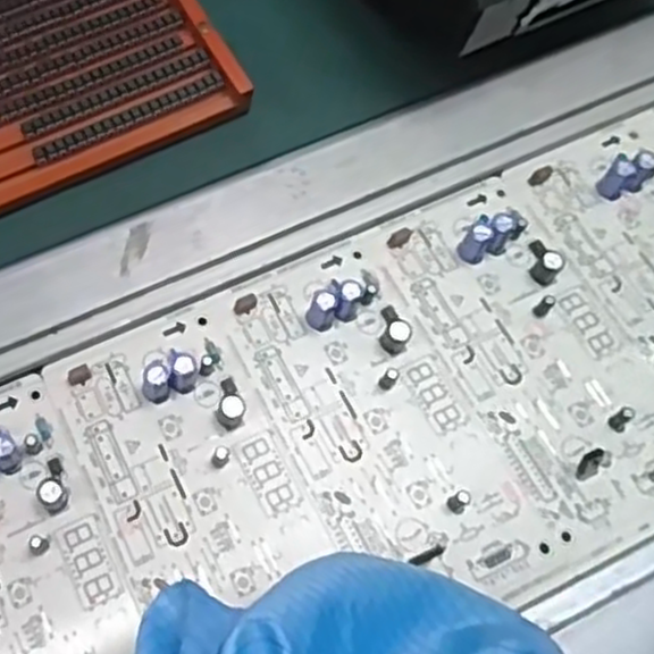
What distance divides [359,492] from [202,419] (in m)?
0.07

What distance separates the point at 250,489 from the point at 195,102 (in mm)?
173

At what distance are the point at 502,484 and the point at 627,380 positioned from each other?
2.81 inches

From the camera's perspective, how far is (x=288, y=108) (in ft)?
1.32

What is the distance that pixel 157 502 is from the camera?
334mm

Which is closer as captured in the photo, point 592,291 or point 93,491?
point 93,491

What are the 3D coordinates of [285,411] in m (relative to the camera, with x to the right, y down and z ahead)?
(-0.019, 0.034, 0.357)

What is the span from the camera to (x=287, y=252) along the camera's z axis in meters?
0.38

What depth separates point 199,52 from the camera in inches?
15.43

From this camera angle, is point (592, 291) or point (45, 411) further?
point (592, 291)

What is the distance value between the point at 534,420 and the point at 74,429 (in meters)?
0.18

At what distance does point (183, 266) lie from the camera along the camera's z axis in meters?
0.36

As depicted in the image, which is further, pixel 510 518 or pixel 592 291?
pixel 592 291

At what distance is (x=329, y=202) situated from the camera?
1.278 ft

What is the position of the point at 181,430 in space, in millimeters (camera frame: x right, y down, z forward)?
(-59, 41, 346)

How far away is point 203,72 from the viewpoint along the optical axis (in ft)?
1.28

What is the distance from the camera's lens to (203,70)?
0.39 metres

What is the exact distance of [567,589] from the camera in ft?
1.15

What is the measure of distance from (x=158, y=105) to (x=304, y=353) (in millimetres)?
130

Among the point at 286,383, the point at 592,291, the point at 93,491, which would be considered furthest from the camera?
the point at 592,291

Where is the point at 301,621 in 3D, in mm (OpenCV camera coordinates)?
(-9, 76, 238)

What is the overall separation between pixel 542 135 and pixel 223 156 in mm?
150

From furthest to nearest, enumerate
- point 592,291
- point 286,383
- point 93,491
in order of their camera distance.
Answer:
point 592,291
point 286,383
point 93,491
